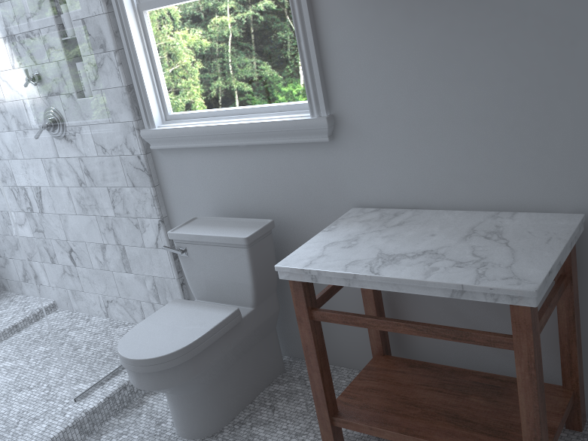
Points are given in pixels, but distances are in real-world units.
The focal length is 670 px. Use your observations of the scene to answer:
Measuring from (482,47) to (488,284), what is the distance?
781mm

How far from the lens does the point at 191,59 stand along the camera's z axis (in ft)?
47.7

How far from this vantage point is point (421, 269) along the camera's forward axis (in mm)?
1950

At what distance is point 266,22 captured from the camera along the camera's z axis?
14179 millimetres

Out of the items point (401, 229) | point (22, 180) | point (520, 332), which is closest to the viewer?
point (520, 332)

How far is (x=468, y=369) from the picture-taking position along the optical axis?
8.14 feet

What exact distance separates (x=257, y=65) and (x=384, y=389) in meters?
12.6

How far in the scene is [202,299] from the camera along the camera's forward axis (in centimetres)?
290

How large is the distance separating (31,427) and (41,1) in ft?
12.0

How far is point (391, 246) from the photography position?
216 centimetres

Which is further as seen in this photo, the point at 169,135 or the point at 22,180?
the point at 22,180

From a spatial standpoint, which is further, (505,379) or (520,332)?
(505,379)

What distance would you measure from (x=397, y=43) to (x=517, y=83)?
16.4 inches

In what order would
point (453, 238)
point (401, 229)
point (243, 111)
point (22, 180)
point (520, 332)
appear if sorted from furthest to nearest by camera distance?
point (22, 180), point (243, 111), point (401, 229), point (453, 238), point (520, 332)

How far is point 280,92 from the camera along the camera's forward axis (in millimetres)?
14400

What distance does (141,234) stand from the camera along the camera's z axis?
5.59 metres

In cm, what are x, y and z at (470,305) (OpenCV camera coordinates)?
(64, 31, 248)

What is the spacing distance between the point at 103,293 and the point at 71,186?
0.92 m

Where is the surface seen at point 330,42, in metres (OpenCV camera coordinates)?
(0.13, -0.64, 2.39)

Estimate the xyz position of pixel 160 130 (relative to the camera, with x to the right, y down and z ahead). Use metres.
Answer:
(-0.60, -0.40, 2.97)

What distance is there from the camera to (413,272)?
1945mm

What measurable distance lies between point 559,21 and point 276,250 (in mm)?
1455

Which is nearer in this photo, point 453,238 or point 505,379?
point 453,238
